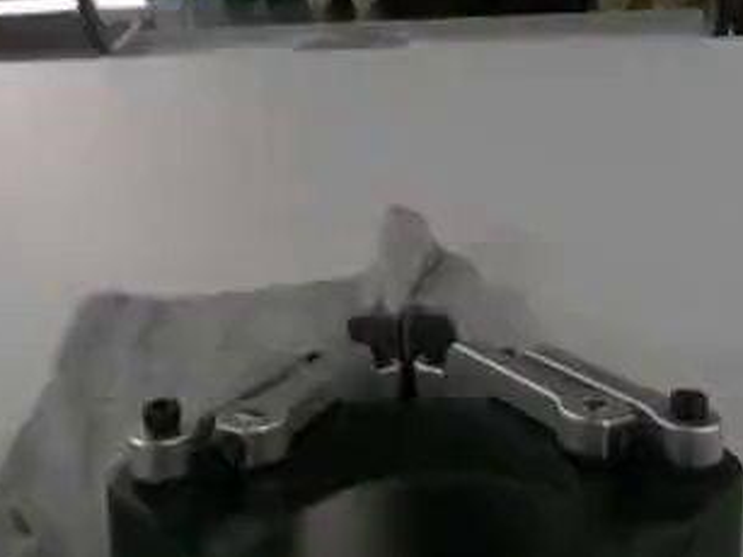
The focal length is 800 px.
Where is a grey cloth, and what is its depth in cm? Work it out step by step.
Position in the image: (189, 347)
Opposite edges: (4, 498), (439, 245)
Apparent size = √((439 − 4)² + (498 − 245)²) = 503 px
True size ≈ 14.2 cm
Depth = focal length × true size ÷ apparent size = 800 × 14.2 ÷ 503 = 22.6 cm
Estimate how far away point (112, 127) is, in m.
0.36
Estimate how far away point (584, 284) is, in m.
0.24
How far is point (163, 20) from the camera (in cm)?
133.8
